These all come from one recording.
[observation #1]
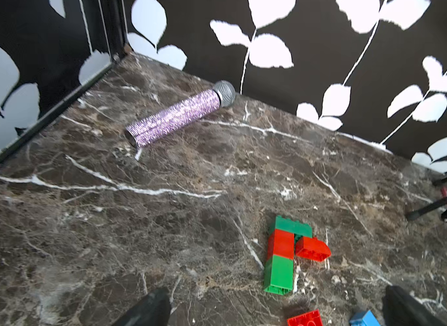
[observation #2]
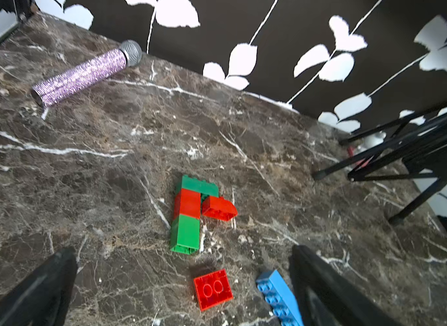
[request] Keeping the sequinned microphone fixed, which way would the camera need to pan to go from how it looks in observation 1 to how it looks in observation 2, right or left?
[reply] right
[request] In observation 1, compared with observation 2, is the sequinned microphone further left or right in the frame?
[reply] right
